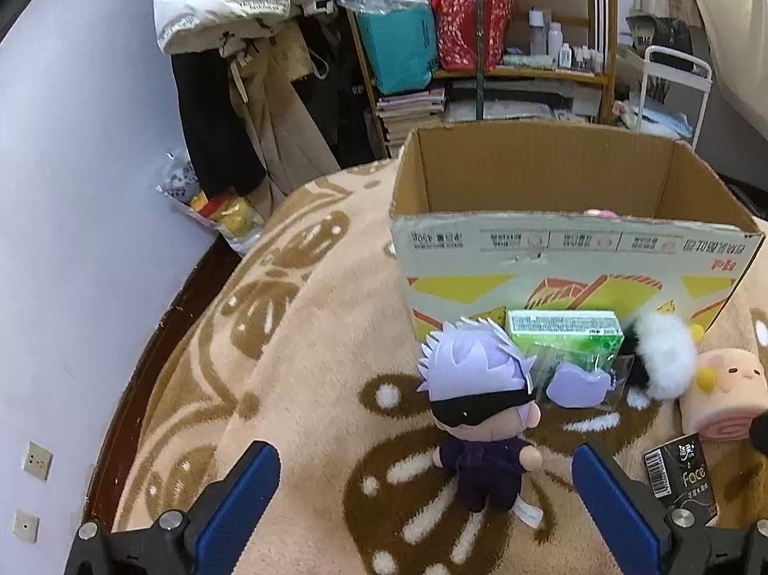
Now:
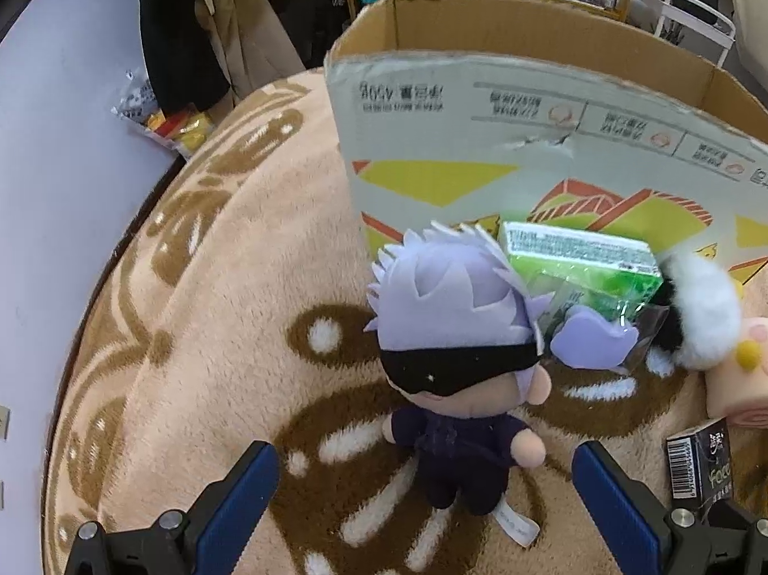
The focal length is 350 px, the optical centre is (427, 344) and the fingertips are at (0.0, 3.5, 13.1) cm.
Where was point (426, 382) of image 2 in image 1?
[462, 417]
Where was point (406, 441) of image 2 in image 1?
[449, 464]
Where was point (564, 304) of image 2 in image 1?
[553, 363]
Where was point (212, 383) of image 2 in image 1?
[302, 431]
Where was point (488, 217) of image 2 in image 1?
[497, 308]
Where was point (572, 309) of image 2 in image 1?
[559, 366]
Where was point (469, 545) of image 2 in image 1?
[497, 541]
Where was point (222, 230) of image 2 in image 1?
[296, 316]
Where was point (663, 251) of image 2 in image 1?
[629, 314]
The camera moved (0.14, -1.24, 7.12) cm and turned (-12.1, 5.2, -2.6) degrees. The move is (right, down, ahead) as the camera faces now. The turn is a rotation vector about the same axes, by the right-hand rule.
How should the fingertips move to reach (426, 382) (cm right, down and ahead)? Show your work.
In image 1: (462, 417)
Lens distortion: small
Without the rotation = (462, 417) rotated by (12.1, -5.2, 2.6) degrees = (428, 343)
Disparity in y = 343 - 382 = -39 px
Pixels from centre = 343 - 344 = -1 px
Depth = (focal length * move down - pixels from centre * move ahead) / disparity = (350 * (-1.24) - (-1) * 7.12) / (-39) = (-434 - (-7.12)) / (-39) = -426.88 / (-39) = 10.9 cm
Right of the camera = (x - centre x) * depth / focal length = (426 - 427) * 10.9 / 350 = 0.0 cm
Down from the camera = (y - centre y) * depth / focal length = (382 - 344) * 10.9 / 350 = 1.2 cm
Offset = (right, down, depth) - fingertips = (0.0, 1.2, 10.9) - (0.0, 3.5, 13.1) = (0.0, -2.3, -2.2) cm
Is that point where the fingertips would close? no
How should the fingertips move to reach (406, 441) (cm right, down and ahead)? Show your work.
In image 1: (449, 464)
Lens distortion: too large to triangulate
Depth: about 14.3 cm
Right of the camera = (x - centre x) * depth / focal length = (406 - 427) * 14.3 / 350 = -0.9 cm
Down from the camera = (y - centre y) * depth / focal length = (441 - 344) * 14.3 / 350 = 4.0 cm
Offset = (right, down, depth) - fingertips = (-0.9, 4.0, 14.3) - (0.0, 3.5, 13.1) = (-0.9, 0.5, 1.2) cm
Is that point where the fingertips would close? maybe
